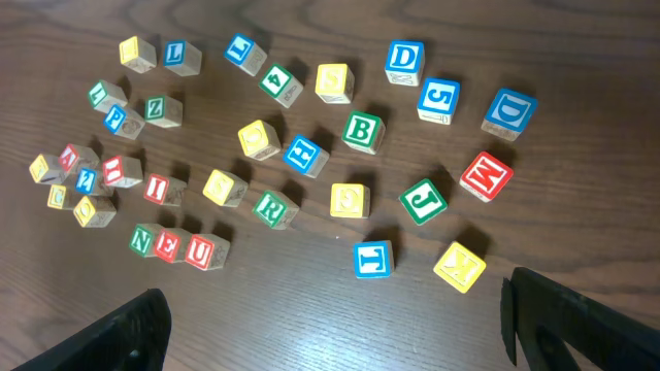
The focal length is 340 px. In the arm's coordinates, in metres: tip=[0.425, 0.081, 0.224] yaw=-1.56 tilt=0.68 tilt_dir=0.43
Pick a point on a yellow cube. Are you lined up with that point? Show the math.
Yellow cube: pixel (459, 268)
Going straight down, the gripper lands at: (404, 265)
Error right in the picture ≈ 0.046 m
Error up in the picture ≈ 0.001 m
Picture right, in the arm's axes = (cos(yaw), sin(yaw)) = (cos(-1.56), sin(-1.56)) = (0.011, -1.000)
Picture up, in the arm's axes = (-sin(yaw), cos(yaw)) = (1.000, 0.011)
Move = error right · picture right + error up · picture up = 0.046 · (0.011, -1.000) + 0.001 · (1.000, 0.011) = (0.002, -0.046) m
New position = tip + move = (0.425, 0.081) + (0.002, -0.046) = (0.427, 0.035) m
Length of the move = √(0.002² + (-0.046)²) = 0.046 m
Lined up (within 0.02 m)? 0.046 ≥ 0.02, so no
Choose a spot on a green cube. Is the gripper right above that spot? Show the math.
Green cube: pixel (363, 135)
Going straight down, the gripper lands at: (404, 265)
Error right in the picture ≈ -0.030 m
Error up in the picture ≈ 0.117 m
Picture right, in the arm's axes = (cos(yaw), sin(yaw)) = (cos(-1.56), sin(-1.56)) = (0.011, -1.000)
Picture up, in the arm's axes = (-sin(yaw), cos(yaw)) = (1.000, 0.011)
Move = error right · picture right + error up · picture up = -0.030 · (0.011, -1.000) + 0.117 · (1.000, 0.011) = (0.117, 0.031) m
New position = tip + move = (0.425, 0.081) + (0.117, 0.031) = (0.542, 0.112) m
Length of the move = √(0.117² + 0.031²) = 0.121 m
Lined up (within 0.02 m)? 0.121 ≥ 0.02, so no
